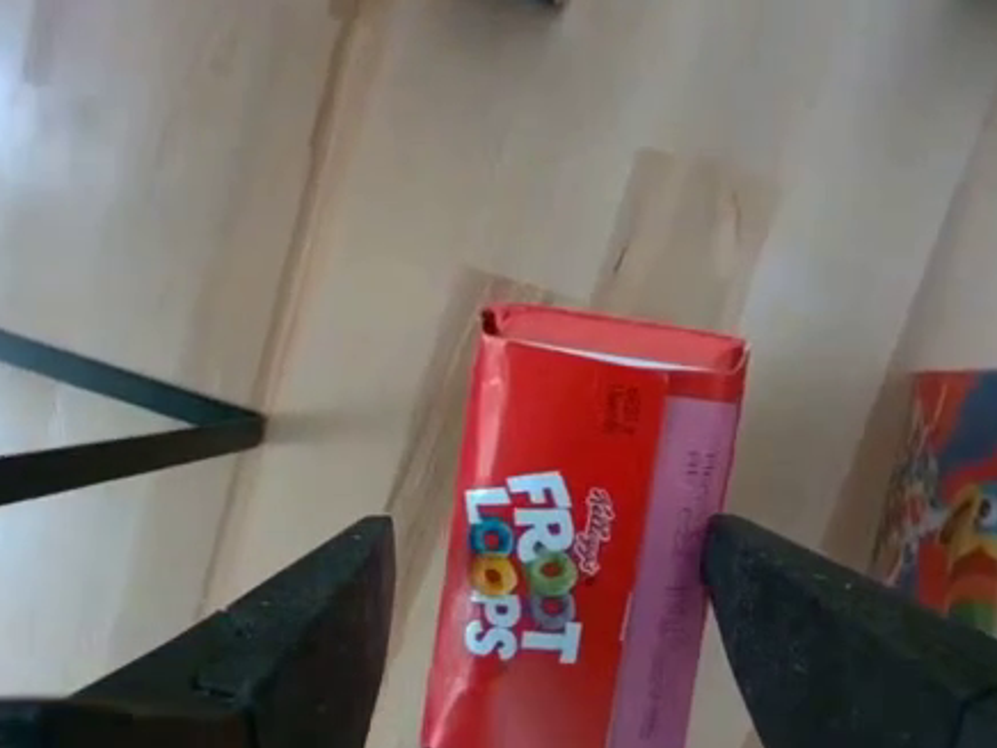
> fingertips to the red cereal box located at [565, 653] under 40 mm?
Yes
